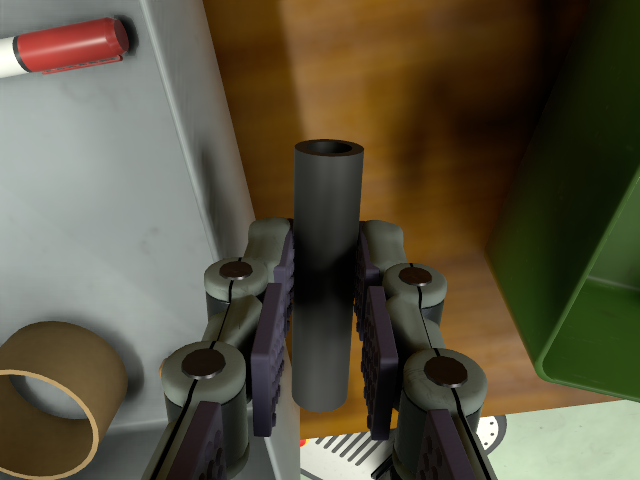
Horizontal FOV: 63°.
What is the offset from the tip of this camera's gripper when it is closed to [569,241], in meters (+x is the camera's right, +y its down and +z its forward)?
(0.099, -0.012, 0.070)

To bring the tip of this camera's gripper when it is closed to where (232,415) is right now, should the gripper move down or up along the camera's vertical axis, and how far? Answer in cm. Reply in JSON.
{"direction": "down", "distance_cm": 1.9}

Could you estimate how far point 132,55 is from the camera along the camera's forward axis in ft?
0.86

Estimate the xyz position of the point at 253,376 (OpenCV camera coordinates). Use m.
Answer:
(-0.013, 0.026, 0.100)

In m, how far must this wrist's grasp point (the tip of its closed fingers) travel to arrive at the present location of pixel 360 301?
0.01

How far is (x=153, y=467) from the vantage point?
0.08 meters

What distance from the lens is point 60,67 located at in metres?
0.25

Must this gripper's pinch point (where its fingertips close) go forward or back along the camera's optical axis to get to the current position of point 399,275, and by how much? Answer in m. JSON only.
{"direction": "back", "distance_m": 0.018}

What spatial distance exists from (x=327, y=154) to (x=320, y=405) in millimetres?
77

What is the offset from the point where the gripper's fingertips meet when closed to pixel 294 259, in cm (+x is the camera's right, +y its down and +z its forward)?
(-0.8, -0.7, 0.6)

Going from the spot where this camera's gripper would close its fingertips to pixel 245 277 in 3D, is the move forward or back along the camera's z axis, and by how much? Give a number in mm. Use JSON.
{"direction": "back", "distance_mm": 20}

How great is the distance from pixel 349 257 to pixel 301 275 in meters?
0.01

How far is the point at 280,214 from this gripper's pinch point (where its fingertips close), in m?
0.16

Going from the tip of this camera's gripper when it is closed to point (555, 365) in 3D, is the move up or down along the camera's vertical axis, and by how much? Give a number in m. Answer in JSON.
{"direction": "down", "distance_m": 0.041}

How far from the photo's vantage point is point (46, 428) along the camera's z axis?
0.35 metres

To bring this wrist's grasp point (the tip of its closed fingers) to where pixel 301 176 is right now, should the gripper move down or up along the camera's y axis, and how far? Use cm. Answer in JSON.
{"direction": "up", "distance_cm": 2.8}

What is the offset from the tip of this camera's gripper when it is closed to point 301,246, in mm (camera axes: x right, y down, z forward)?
(-6, -11, 1)

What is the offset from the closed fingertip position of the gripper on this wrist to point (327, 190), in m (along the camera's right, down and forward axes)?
(0.001, -0.025, -0.009)

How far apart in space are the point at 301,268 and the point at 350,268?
0.53 inches

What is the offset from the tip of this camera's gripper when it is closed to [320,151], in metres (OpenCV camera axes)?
(-0.001, -0.036, 0.002)
